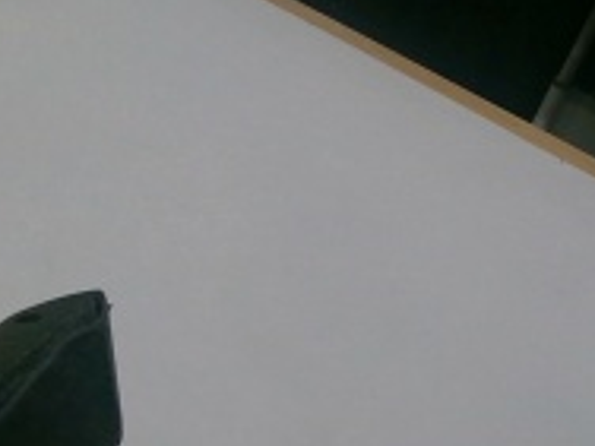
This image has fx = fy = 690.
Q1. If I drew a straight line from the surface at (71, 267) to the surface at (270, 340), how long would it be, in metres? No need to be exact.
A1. 0.07 m

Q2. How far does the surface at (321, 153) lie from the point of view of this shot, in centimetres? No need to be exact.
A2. 34 cm

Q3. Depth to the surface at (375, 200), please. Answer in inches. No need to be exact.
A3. 13 in

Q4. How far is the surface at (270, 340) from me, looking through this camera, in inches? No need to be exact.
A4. 9 in

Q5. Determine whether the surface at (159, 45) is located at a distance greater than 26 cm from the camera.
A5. yes

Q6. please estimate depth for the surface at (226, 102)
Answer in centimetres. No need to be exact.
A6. 36 cm

